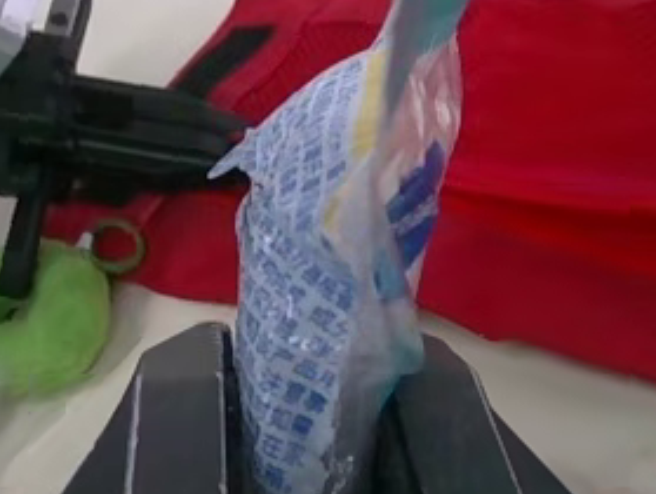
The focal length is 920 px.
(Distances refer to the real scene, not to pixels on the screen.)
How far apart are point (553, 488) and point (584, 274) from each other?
0.192 meters

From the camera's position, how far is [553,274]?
256 millimetres

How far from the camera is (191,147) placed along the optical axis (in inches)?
11.68

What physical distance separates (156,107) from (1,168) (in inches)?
2.10

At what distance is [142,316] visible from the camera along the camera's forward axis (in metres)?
0.299

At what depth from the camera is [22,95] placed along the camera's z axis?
0.266 meters

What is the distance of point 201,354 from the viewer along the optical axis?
0.078 m

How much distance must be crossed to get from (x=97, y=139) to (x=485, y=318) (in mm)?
130

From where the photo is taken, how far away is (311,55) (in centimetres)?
35.3

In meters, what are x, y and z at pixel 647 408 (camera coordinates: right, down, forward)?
(0.075, 0.038, 0.227)

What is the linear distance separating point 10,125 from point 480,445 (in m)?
0.232

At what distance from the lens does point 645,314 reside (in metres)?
0.239

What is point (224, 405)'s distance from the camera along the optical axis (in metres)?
0.071

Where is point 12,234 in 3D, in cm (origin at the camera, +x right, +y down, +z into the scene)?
(-10.2, -0.5, 28.9)

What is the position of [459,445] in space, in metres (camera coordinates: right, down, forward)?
(0.009, 0.014, 0.068)

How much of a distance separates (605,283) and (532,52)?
0.100 metres

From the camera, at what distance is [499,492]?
0.214 ft

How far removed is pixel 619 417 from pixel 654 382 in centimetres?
1.2
